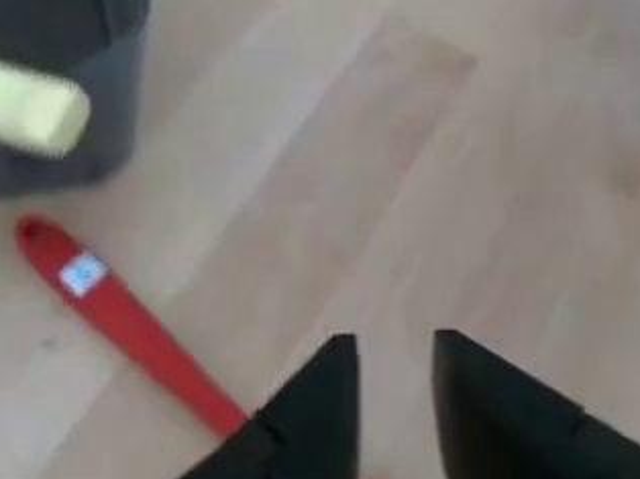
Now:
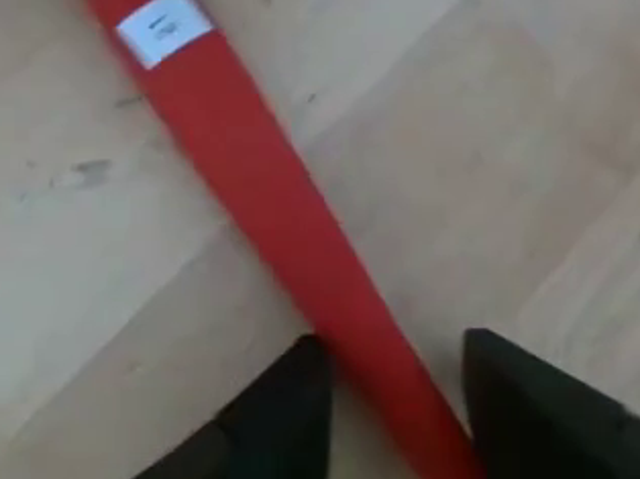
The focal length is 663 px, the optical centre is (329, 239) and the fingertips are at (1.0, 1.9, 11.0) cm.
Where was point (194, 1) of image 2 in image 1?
[93, 256]
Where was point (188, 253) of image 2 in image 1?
[107, 376]
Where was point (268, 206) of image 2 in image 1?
[143, 346]
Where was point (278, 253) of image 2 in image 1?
[152, 367]
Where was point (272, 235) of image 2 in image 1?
[151, 358]
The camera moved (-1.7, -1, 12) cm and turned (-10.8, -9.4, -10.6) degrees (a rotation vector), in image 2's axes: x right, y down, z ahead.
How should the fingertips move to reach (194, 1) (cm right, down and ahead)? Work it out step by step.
In image 1: (93, 256)
Lens distortion: small
Without the rotation = (93, 256) rotated by (10.8, 9.4, 10.6) degrees = (219, 99)
Parallax in y = 99 - 1 = 98 px
Pixels from centre = 99 - 239 = -140 px
Depth = (focal length × move down - pixels from centre × move ahead) / parallax = (663 × (-1) - (-140) × 12) / 98 = (-663 - (-1680)) / 98 = 1017 / 98 = 10.4 cm
Right of the camera = (x - centre x) × depth / focal length = (194 - 329) × 10.4 / 663 = -2.1 cm
Down from the camera = (y - centre y) × depth / focal length = (1 - 239) × 10.4 / 663 = -3.7 cm
Offset = (right, down, depth) - fingertips = (-2.1, -3.7, 10.4) - (1.0, 1.9, 11.0) = (-3.1, -5.6, -0.6) cm
Between the fingers? no
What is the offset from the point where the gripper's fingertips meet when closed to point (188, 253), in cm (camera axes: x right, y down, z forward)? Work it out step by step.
In image 1: (107, 376)
Lens distortion: small
Without the rotation = (107, 376) rotated by (10.8, 9.4, 10.6) degrees = (216, 216)
Parallax in y = 216 - 253 = -37 px
Pixels from centre = 216 - 239 = -23 px
Depth = (focal length × move down - pixels from centre × move ahead) / parallax = (663 × (-1) - (-23) × 12) / (-37) = (-663 - (-276)) / (-37) = -387 / (-37) = 10.5 cm
Right of the camera = (x - centre x) × depth / focal length = (188 - 329) × 10.5 / 663 = -2.2 cm
Down from the camera = (y - centre y) × depth / focal length = (253 - 239) × 10.5 / 663 = 0.2 cm
Offset = (right, down, depth) - fingertips = (-2.2, 0.2, 10.5) - (1.0, 1.9, 11.0) = (-3.2, -1.7, -0.5) cm
Between the fingers? maybe
